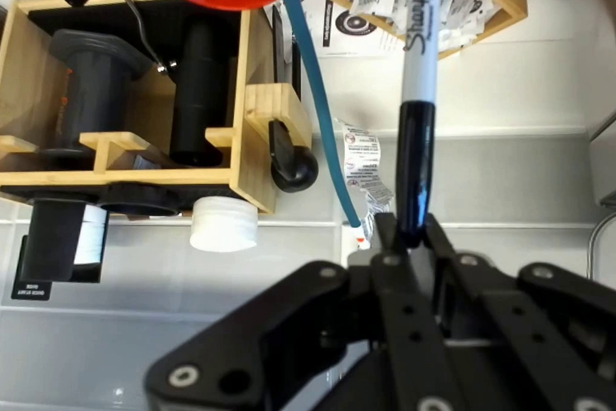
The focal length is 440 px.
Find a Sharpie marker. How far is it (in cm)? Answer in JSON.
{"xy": [422, 36], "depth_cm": 14.7}
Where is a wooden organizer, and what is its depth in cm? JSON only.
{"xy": [28, 83], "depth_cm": 46.3}
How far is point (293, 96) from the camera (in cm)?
39.0
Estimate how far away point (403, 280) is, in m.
0.116
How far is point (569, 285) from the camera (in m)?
0.114
